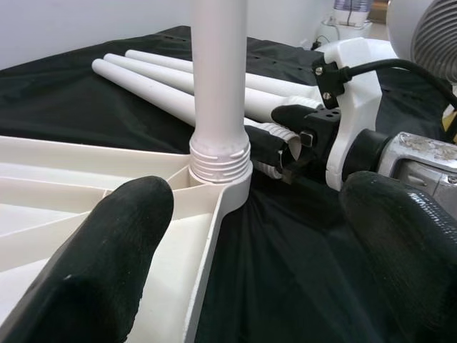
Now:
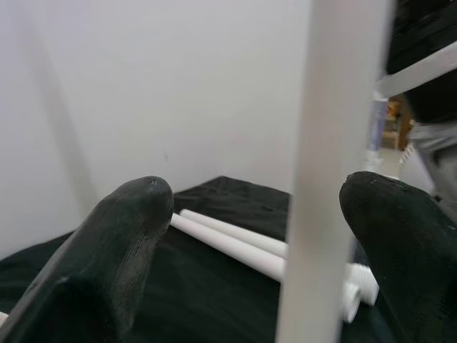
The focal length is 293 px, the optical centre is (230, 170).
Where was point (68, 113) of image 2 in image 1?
out of view
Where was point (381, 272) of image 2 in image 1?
on the gripper
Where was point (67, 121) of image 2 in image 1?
out of view
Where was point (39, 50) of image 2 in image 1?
out of view
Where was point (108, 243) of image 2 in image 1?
on the gripper
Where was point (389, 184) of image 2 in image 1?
on the gripper
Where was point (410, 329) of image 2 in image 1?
on the gripper
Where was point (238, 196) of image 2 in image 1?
hidden
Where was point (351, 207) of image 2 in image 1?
on the gripper
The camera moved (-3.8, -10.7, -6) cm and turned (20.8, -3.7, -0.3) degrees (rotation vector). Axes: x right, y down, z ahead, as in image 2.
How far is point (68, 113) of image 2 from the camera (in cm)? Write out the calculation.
In image 1: out of view, so can't triangulate
Estimated depth ≈ 52.4 cm
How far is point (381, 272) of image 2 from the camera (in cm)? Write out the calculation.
In image 1: it moves with the camera, so can't triangulate
Estimated depth ≈ 7.7 cm
